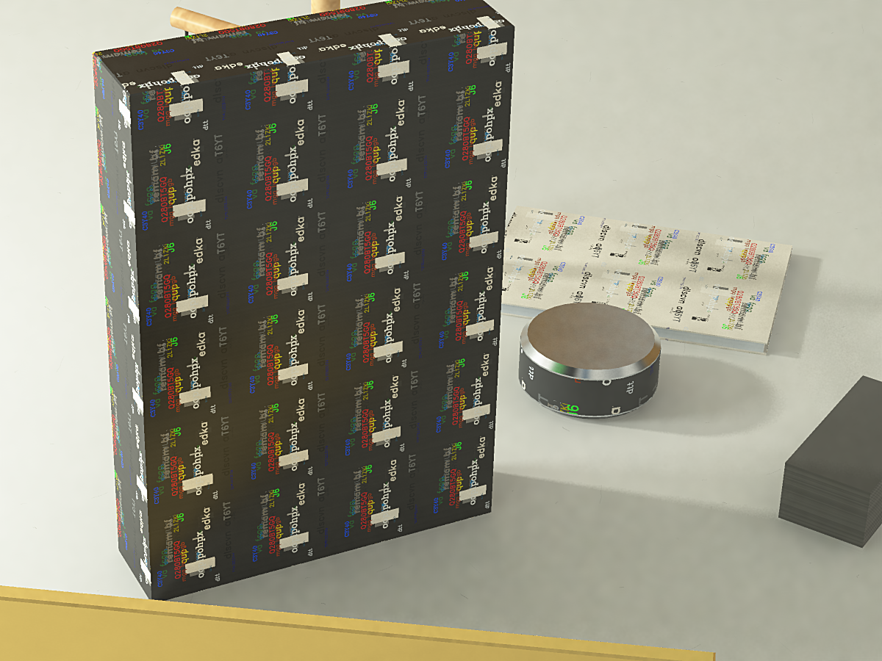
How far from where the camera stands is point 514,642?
929 millimetres

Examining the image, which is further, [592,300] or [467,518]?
[592,300]

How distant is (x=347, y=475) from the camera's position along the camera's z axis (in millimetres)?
1287

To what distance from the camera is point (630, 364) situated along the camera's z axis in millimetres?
1420

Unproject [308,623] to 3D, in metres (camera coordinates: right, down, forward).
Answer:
(-0.052, 0.115, 0.936)

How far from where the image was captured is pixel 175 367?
1.200m

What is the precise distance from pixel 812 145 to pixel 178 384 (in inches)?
27.25

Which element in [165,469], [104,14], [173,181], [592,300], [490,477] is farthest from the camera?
[104,14]

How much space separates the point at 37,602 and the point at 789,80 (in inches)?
40.71

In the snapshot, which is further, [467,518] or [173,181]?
[467,518]

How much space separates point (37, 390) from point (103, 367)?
0.045 meters

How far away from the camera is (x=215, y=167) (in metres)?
1.153

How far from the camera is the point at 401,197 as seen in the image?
1212 millimetres

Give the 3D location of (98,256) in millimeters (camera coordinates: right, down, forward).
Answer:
(-226, -49, 1579)

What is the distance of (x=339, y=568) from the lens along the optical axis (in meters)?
1.301

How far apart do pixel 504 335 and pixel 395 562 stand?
9.72 inches

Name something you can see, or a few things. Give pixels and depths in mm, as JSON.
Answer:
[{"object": "book", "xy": [646, 276], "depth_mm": 1559}, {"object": "block", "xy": [839, 470], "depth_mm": 1328}]

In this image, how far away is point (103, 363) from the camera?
57.85 inches
